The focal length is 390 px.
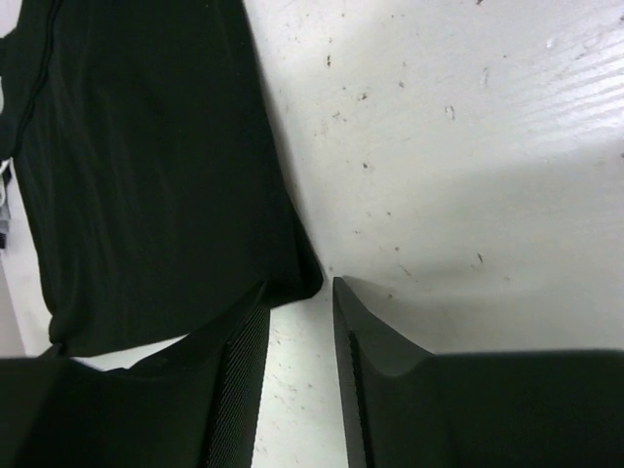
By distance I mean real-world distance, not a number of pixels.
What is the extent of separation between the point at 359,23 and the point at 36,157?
1.167ft

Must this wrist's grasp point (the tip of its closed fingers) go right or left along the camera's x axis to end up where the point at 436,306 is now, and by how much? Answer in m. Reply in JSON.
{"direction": "right", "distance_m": 0.045}

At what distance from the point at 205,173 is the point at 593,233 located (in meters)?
0.158

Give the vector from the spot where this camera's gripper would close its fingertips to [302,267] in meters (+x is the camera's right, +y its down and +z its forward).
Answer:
(0.000, -0.007, 0.010)

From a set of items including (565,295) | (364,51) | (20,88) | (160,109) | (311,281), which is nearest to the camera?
(565,295)

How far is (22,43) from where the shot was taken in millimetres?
299

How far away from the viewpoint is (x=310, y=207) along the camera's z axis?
6.02 inches

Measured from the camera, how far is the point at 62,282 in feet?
1.220

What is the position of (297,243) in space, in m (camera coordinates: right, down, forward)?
(-0.007, 0.002, 0.159)

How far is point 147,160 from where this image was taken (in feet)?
0.734

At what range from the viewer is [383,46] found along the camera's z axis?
0.396ft

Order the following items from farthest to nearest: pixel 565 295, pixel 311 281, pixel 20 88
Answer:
pixel 20 88 → pixel 311 281 → pixel 565 295

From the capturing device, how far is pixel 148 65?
0.673 ft

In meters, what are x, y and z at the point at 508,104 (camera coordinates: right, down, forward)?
(0.052, -0.035, 0.101)

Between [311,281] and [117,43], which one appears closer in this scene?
[311,281]

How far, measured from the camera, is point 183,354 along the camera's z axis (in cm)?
7.9

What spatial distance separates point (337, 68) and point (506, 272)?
0.284 ft

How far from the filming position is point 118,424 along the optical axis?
0.041 meters

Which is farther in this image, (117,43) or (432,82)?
(117,43)

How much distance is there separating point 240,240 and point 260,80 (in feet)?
0.234

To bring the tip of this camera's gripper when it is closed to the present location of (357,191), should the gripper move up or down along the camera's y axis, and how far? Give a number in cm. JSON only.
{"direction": "up", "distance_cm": 3.6}

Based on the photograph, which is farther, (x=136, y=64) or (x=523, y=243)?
(x=136, y=64)

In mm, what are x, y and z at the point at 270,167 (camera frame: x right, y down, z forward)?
(-18, -29, 159)

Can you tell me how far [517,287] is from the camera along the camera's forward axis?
10.8 cm

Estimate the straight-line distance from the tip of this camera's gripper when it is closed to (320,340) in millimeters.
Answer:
29

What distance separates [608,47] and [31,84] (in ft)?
1.277

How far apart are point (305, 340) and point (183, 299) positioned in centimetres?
9.3
